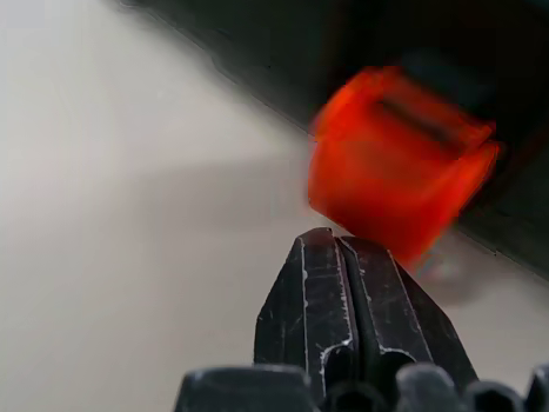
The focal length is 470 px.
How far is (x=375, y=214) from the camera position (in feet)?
0.293

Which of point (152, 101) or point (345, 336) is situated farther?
point (152, 101)

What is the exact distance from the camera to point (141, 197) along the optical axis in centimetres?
12.2

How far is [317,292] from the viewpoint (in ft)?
0.229

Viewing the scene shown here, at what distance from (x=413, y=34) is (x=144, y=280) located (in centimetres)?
7.9

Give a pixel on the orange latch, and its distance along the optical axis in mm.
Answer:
[401,178], 82 mm

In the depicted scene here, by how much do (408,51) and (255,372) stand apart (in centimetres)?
6.0

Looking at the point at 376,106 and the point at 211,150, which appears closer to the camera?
the point at 376,106

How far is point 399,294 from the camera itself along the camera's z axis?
0.232ft

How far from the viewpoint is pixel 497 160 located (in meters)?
0.082

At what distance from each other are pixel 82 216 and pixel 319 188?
2.47 inches

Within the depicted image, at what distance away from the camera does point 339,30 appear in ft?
0.275

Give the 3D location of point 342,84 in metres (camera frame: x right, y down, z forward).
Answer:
(0.014, -0.024, 0.094)

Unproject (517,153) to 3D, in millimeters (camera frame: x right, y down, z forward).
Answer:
(43, -9, 80)

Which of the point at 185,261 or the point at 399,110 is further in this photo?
the point at 185,261

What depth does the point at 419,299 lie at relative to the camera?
7.1cm

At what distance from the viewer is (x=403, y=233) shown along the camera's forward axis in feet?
0.289
